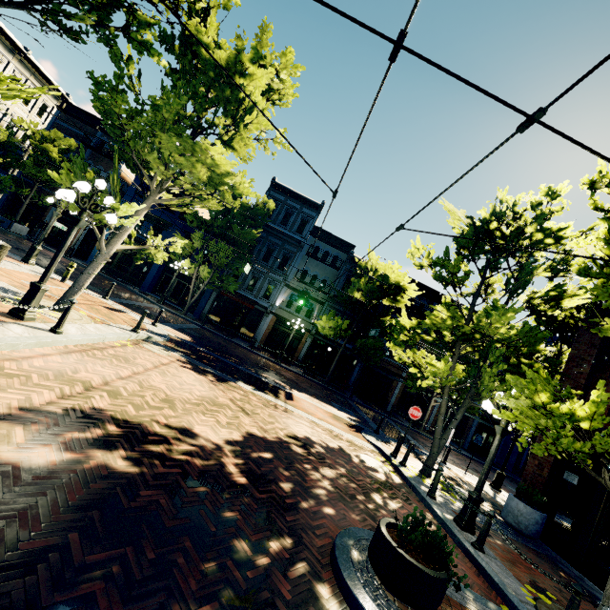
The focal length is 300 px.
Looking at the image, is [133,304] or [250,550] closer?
[250,550]

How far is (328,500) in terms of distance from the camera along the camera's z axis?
5840mm

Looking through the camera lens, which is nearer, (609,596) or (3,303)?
(609,596)

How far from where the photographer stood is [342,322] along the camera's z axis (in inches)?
875

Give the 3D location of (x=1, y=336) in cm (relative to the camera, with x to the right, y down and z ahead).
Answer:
(-558, 59, 561)

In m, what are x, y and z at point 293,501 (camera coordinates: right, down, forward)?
(-0.20, 3.35, 5.20)

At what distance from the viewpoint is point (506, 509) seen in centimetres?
974

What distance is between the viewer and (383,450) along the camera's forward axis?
11406 millimetres

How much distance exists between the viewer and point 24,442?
3617 millimetres

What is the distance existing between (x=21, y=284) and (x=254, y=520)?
10.8 meters

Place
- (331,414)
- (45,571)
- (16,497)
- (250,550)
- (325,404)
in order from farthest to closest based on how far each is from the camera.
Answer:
(325,404) → (331,414) → (250,550) → (16,497) → (45,571)

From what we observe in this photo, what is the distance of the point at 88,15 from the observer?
5109 mm

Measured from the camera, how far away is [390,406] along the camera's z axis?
2758 centimetres

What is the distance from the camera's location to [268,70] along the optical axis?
7.93 metres

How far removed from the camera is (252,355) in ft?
69.0

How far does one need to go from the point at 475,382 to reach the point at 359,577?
29.9ft

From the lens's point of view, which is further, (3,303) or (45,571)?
(3,303)

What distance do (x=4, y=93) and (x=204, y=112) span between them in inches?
223

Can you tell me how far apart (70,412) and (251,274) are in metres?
23.4

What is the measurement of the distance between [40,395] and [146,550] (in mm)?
3190

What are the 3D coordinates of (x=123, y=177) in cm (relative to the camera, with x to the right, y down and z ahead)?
(-1672, -1171, 2808)

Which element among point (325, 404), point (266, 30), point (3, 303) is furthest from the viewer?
point (325, 404)

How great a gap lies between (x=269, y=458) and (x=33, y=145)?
2813 centimetres
